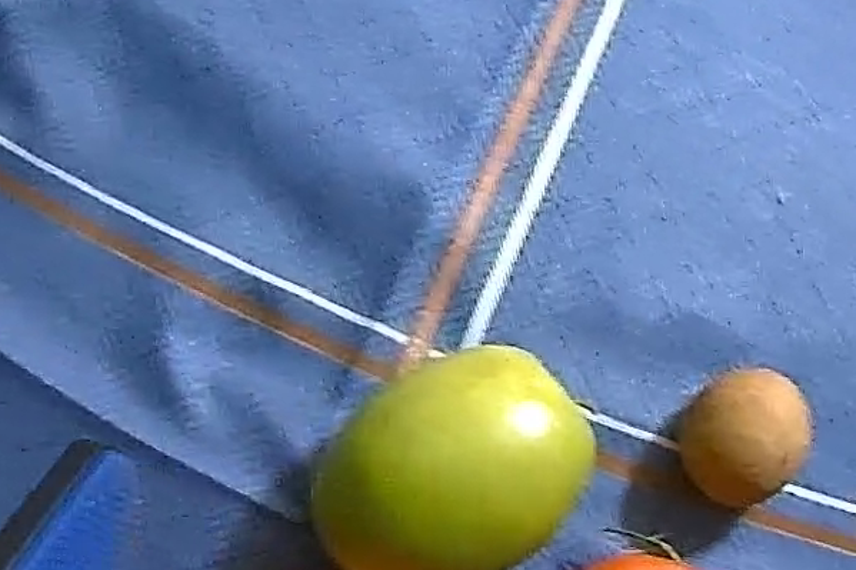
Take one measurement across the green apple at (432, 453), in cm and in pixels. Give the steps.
Physical size ≈ 3.9 cm
Edges: (380, 385), (518, 564)
Size in pixels = √((518 − 380)² + (564 − 385)²) = 226 px
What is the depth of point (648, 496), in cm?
16.8
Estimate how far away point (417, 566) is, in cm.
13.7
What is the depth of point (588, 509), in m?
0.17
